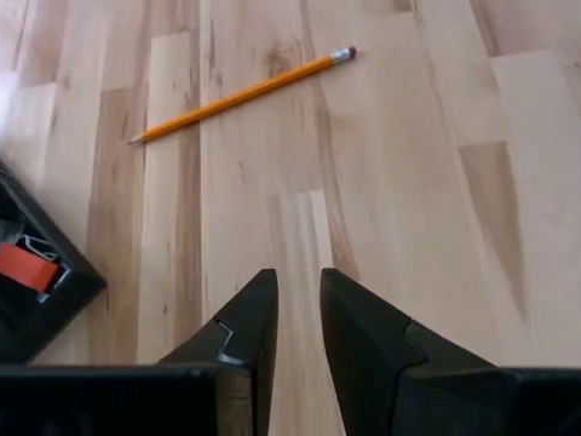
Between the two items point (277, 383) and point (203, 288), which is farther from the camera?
point (203, 288)

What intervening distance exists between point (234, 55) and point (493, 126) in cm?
21.0

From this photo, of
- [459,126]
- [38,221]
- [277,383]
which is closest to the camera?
[277,383]

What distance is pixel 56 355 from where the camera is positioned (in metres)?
0.258

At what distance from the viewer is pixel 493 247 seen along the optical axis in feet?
0.846

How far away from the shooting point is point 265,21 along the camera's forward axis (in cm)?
33.9

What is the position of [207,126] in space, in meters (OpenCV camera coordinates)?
(-0.066, -0.073, 0.309)

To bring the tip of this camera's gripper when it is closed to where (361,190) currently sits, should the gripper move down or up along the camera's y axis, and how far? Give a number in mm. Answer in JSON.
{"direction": "up", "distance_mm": 39}

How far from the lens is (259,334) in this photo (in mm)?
68

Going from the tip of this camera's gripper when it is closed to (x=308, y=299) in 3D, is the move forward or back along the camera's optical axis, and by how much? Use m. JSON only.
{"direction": "forward", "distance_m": 0.149}

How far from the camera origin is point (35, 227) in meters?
0.277

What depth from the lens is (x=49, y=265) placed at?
0.841 ft

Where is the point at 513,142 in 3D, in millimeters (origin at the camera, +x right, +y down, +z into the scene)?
(155, -53, 280)

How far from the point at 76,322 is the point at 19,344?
3.6 cm

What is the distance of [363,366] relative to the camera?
73mm

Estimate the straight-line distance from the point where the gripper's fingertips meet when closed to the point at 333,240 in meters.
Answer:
0.161

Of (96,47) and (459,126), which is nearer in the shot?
(459,126)

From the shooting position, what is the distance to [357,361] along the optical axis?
75 mm

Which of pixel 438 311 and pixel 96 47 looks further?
pixel 96 47

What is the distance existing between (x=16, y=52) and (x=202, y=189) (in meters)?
0.251

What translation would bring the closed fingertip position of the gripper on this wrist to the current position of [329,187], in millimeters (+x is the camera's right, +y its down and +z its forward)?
(23, -42, 172)

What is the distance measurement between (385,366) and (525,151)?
26.8 centimetres

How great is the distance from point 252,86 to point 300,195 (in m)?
0.103

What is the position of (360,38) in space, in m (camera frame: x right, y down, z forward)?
(0.056, -0.146, 0.323)

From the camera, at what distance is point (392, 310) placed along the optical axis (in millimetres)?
80

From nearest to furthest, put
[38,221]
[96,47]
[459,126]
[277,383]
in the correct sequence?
[277,383] < [38,221] < [459,126] < [96,47]

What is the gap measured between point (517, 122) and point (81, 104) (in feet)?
1.136
